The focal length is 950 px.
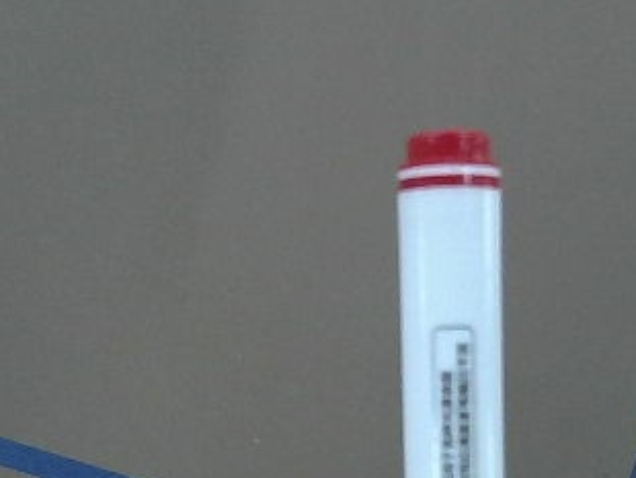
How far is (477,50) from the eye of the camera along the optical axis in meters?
0.354

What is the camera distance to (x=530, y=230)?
0.345m

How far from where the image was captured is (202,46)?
367 mm

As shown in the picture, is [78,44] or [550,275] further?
[78,44]

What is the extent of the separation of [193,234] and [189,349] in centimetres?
4.3

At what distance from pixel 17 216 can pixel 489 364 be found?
0.279 metres

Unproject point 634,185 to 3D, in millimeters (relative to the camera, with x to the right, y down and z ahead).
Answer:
(115, -20, 342)

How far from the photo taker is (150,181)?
0.364m

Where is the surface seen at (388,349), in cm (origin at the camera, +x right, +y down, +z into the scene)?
(2.6, 4.1, 34.6)

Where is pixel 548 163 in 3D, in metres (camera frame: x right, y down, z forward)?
(0.084, -0.028, 0.346)

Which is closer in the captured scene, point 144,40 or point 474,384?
point 474,384

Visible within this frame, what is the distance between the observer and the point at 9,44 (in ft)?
1.233

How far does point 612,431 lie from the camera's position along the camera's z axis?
0.333 m

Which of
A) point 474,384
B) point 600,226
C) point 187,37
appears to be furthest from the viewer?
point 187,37

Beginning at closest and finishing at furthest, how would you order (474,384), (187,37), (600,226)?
(474,384)
(600,226)
(187,37)

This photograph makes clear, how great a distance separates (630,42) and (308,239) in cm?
13.8

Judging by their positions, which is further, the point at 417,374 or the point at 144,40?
the point at 144,40

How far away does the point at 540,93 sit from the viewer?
350mm

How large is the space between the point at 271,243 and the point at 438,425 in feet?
0.769

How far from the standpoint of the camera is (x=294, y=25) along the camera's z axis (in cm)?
36.3

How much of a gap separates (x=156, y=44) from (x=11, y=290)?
10.7cm

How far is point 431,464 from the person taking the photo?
0.410 ft

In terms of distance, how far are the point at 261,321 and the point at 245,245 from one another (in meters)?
0.029
